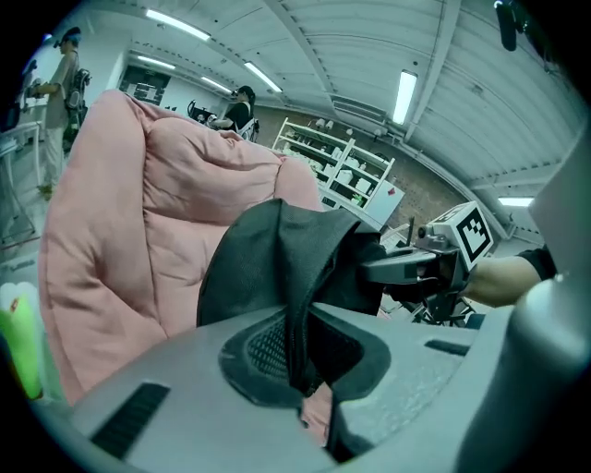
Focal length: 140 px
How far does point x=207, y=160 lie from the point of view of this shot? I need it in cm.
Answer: ~25.0 centimetres
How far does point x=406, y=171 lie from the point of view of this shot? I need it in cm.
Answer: ~272.0 centimetres
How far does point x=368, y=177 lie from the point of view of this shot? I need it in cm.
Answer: ~280.1 centimetres
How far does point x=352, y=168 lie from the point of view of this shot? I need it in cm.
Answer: ~292.7 centimetres
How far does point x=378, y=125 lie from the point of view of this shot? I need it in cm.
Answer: ~237.8 centimetres
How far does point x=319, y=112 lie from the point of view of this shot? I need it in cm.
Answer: ~311.1 centimetres
